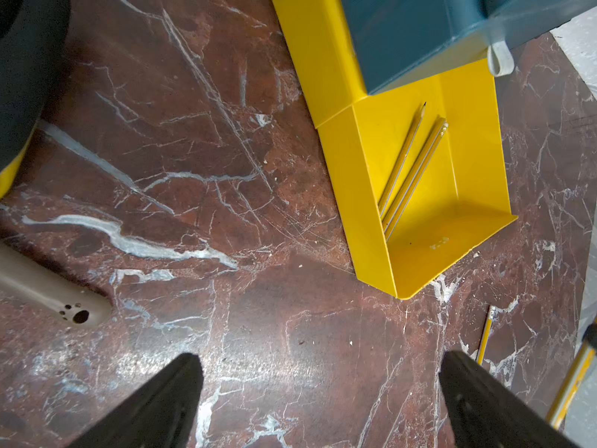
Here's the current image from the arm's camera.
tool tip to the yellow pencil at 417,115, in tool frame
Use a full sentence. In gripper coordinates, the offset from the fingertips to the yellow pencil at 417,115 is 11.1 cm to the right, 6.0 cm up and 24.4 cm forward.
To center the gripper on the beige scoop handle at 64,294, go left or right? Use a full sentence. The beige scoop handle at 64,294 is positioned to the gripper's left.
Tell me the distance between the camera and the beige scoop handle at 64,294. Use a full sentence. The beige scoop handle at 64,294 is at a depth of 14.9 cm.
